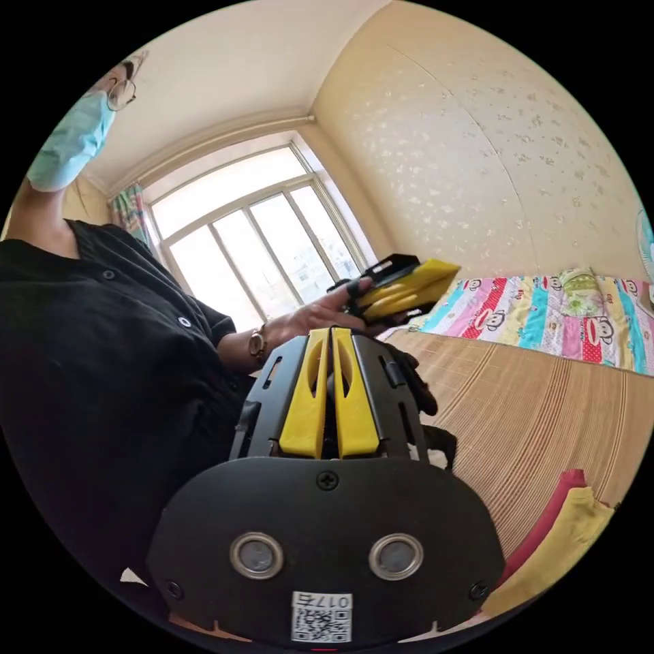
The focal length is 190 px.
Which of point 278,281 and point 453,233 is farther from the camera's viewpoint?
point 278,281

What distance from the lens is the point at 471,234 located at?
1102 mm

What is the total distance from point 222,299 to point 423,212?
1979mm

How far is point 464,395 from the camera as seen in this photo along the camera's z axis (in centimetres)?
59.7

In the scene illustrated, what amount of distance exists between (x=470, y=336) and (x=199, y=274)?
6.918 feet

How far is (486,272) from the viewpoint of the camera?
116.2 cm

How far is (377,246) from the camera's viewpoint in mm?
1839

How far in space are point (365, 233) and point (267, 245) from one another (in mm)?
999

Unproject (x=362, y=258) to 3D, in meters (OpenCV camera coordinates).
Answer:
(0.422, -0.810, 1.991)

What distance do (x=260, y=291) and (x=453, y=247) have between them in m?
1.788

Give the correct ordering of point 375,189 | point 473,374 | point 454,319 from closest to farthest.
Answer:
point 473,374
point 454,319
point 375,189

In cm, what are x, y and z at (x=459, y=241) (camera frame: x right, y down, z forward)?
(111.4, -74.3, 122.9)

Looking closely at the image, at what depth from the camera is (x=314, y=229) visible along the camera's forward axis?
1.827 meters

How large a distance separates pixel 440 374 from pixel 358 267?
1.560 meters

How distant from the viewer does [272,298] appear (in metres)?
1.746

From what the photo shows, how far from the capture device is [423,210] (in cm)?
134.1

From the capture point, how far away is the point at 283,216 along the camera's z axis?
170.1 centimetres

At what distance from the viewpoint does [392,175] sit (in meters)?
1.335

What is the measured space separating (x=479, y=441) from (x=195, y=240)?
2.329 m

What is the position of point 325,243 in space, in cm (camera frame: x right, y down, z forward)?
(1.1, -93.3, 188.6)

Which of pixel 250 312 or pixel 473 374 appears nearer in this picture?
pixel 473 374

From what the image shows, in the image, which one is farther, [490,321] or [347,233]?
[347,233]

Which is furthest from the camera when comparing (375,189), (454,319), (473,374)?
(375,189)
